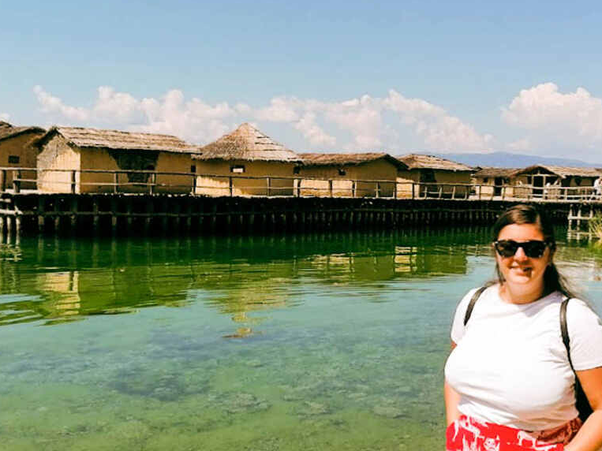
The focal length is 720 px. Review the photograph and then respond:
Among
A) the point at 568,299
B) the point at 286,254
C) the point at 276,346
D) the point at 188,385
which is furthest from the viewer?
the point at 286,254

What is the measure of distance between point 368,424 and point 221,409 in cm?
175

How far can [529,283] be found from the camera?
287cm

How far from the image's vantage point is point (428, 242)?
122ft

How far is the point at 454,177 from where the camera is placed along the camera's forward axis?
5566 centimetres

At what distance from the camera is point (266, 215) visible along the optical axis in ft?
125

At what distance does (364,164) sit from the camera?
1834 inches

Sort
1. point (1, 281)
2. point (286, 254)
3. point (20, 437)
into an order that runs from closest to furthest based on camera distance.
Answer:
point (20, 437) → point (1, 281) → point (286, 254)

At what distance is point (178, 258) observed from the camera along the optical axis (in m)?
25.6

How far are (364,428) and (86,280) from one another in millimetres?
13435

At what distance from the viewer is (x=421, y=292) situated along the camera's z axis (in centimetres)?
1845

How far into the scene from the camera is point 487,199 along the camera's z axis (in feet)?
175

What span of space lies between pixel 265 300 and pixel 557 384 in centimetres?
1397

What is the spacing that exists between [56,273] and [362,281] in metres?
8.82

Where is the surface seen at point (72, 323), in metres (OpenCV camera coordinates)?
(-4.30, 1.85, 13.31)

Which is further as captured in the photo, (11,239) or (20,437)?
(11,239)

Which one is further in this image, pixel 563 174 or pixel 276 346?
pixel 563 174

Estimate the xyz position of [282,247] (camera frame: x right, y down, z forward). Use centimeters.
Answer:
(-79, 98, 3089)

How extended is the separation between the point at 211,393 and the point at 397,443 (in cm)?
272

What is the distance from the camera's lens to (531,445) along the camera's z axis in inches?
107

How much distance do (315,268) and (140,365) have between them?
13700mm

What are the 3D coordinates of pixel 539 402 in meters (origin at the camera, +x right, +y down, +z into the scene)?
(0.90, 0.67, 2.69)
